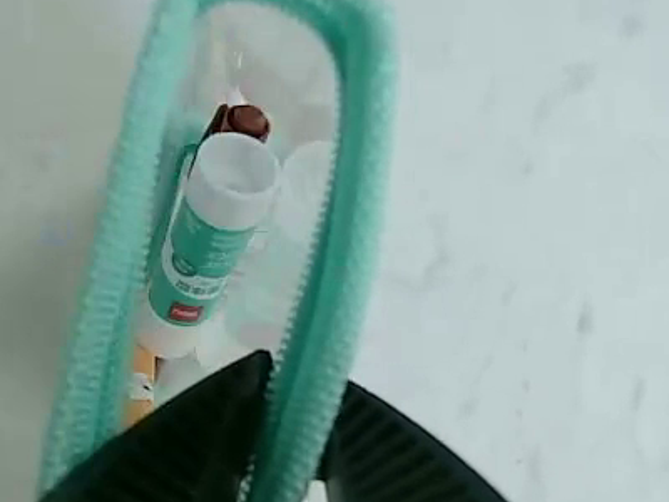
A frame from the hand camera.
From the viewpoint of this photo, the spot at (624, 146) is 32.2 centimetres away.
In this image, the depth of the spot at (469, 116) is roughly 31.9 centimetres.
The distance between the camera and the spot at (526, 183) comes out to 31.8 centimetres.
